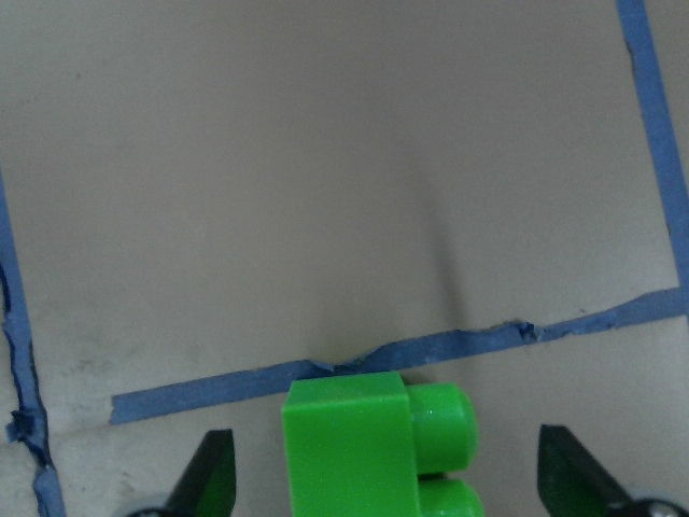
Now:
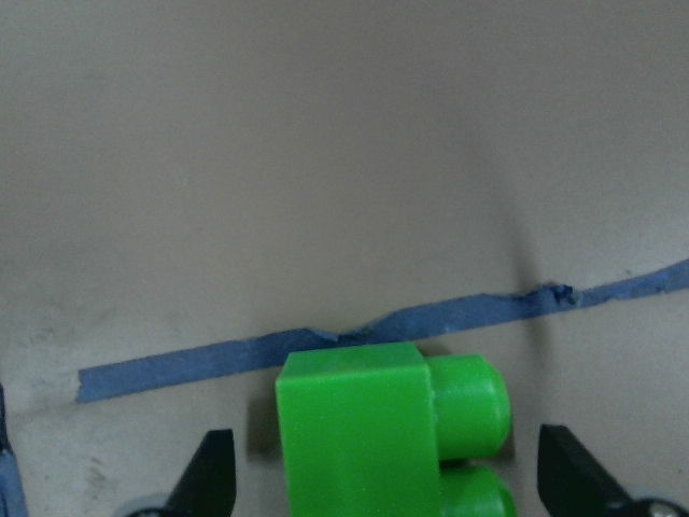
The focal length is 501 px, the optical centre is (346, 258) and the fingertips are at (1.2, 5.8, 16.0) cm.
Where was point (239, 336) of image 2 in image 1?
[249, 367]
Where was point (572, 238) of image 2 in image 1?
[533, 282]
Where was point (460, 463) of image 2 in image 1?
[436, 477]
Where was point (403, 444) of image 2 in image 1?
[387, 460]
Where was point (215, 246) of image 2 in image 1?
[228, 290]
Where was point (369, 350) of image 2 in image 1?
[360, 379]
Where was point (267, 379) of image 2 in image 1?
[274, 404]
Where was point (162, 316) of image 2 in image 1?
[183, 349]
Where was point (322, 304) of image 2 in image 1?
[320, 339]
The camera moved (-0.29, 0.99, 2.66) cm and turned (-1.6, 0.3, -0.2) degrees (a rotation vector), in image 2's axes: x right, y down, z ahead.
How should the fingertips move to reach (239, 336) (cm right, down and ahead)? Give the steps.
In image 1: (249, 367)
Lens distortion: small
Without the rotation = (249, 367) rotated by (1.6, -0.3, 0.2) degrees = (246, 352)
Shift in y = 352 − 336 = 16 px
Pixels from centre = 352 − 258 = 94 px
Depth = (focal length × move down − pixels from centre × move ahead) ÷ shift = (501 × 0.99 − 94 × 2.66) ÷ 16 = (495.99 − 250.04) ÷ 16 = 245.95 ÷ 16 = 15.4 cm
Right of the camera = (x − centre x) × depth ÷ focal length = (239 − 346) × 15.4 ÷ 501 = -3.3 cm
Down from the camera = (y − centre y) × depth ÷ focal length = (336 − 258) × 15.4 ÷ 501 = 2.4 cm
Offset = (right, down, depth) − fingertips = (-3.3, 2.4, 15.4) − (1.2, 5.8, 16.0) = (-4.5, -3.4, -0.6) cm
Would closing now pinch that exact spot? no
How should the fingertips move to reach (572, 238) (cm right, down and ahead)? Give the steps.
In image 1: (533, 282)
Lens distortion: small
Without the rotation = (533, 282) rotated by (1.6, -0.3, 0.2) degrees = (530, 269)
Shift in x = 530 − 572 = -42 px
Pixels from centre = 530 − 346 = 184 px
Depth = (focal length × move right − pixels from centre × move ahead) ÷ shift = (501 × (-0.29) − 184 × 2.66) ÷ (-42) = (-145.29 − 489.44) ÷ (-42) = -634.73 ÷ (-42) = 15.1 cm
Right of the camera = (x − centre x) × depth ÷ focal length = (572 − 346) × 15.1 ÷ 501 = 6.8 cm
Down from the camera = (y − centre y) × depth ÷ focal length = (238 − 258) × 15.1 ÷ 501 = -0.6 cm
Offset = (right, down, depth) − fingertips = (6.8, -0.6, 15.1) − (1.2, 5.8, 16.0) = (5.6, -6.4, -0.9) cm
Would closing now pinch that exact spot? no
